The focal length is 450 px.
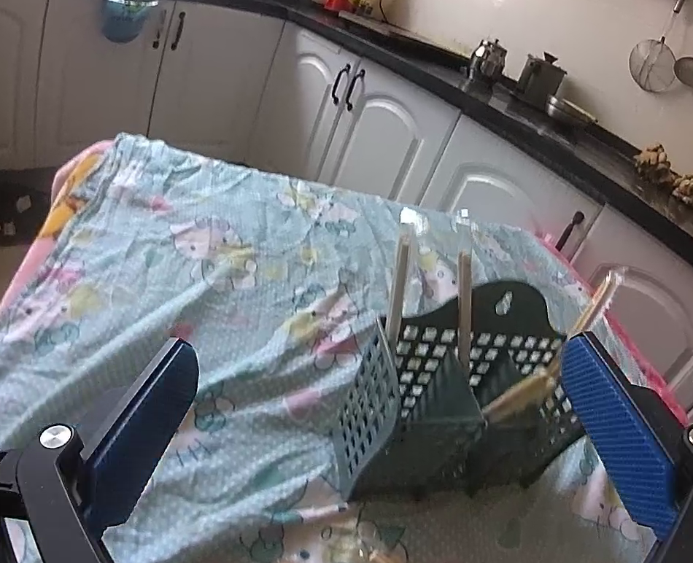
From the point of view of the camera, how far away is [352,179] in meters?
1.259

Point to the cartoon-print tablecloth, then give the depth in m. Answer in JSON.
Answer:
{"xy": [229, 269], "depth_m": 0.448}

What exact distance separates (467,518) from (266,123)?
1.491 meters

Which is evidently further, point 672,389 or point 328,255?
point 672,389

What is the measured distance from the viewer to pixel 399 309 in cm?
25.5

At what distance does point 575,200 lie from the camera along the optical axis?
0.772 metres

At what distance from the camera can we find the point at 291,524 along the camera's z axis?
0.268m

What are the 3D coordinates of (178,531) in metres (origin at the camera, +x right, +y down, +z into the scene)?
(-0.104, 0.157, 0.234)

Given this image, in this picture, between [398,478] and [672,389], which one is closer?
[398,478]

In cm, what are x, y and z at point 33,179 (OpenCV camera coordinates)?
(-103.1, -29.3, 118.3)

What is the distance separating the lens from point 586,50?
1126 mm

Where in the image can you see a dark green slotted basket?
[433,415]

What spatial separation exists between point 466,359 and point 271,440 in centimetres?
15.3

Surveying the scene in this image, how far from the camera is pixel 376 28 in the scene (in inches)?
45.06

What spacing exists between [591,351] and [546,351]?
25.7cm

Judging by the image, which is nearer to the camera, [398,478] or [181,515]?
[181,515]

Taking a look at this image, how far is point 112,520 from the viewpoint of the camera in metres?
0.070

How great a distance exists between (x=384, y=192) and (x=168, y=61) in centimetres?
81.3

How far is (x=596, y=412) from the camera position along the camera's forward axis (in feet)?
0.314
